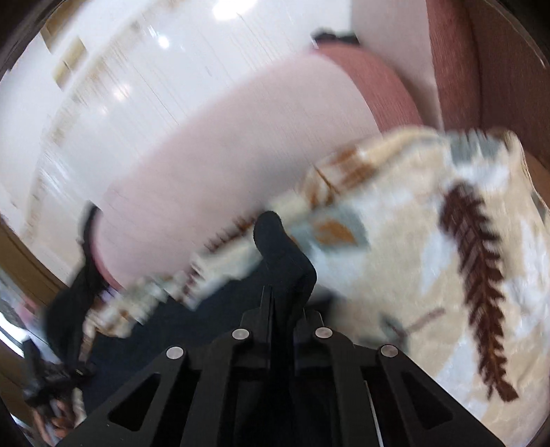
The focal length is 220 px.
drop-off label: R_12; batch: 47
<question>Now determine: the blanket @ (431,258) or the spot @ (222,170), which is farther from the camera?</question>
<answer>spot @ (222,170)</answer>
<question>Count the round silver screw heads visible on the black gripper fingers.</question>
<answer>five</answer>
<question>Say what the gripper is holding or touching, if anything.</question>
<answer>dark navy fabric</answer>
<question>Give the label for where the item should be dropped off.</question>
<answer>R_12</answer>
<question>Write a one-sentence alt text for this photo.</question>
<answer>A gripper pinches up a piece of dark cloth in front of a pink sofa draped with a leaf-patterned cover.</answer>
